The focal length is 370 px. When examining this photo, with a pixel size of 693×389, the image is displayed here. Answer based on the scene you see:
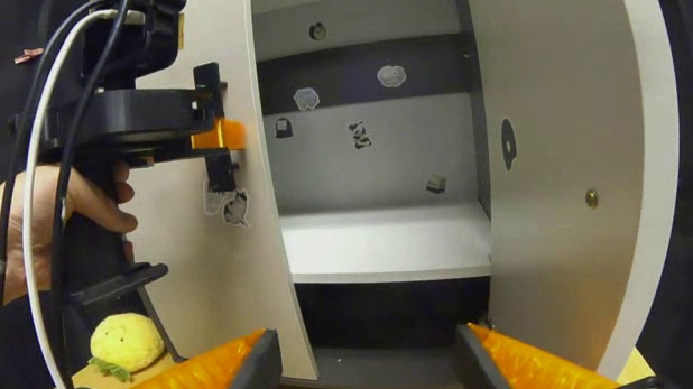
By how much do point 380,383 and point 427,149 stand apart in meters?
0.430

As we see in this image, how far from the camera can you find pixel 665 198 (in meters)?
0.077

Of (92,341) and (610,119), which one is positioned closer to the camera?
(610,119)

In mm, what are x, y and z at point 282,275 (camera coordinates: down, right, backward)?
(103, -73, -391)

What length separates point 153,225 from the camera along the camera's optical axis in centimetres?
41.2

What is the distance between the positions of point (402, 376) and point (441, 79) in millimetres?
530

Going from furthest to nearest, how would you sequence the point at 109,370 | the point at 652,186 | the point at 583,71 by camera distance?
the point at 109,370
the point at 583,71
the point at 652,186

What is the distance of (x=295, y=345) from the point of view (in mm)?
428

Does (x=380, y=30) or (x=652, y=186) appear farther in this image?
(x=380, y=30)

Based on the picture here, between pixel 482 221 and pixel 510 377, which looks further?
pixel 482 221

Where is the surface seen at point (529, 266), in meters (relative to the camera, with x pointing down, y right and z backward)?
(0.055, 0.120, -0.211)

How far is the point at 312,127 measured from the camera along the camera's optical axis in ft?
2.054

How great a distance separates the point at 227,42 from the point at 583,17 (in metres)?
0.332

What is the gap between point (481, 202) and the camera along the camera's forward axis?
55.1 cm

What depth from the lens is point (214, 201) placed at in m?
0.386

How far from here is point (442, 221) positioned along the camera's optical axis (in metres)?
0.515

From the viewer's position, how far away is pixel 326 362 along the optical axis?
49.7 centimetres

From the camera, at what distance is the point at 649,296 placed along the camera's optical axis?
0.283 feet

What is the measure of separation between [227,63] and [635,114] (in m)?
0.353

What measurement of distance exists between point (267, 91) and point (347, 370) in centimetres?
55.0

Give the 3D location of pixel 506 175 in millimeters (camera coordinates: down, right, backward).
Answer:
(-16, 126, -264)

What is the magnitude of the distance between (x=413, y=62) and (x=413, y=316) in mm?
489

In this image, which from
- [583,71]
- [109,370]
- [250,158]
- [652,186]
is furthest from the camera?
[109,370]
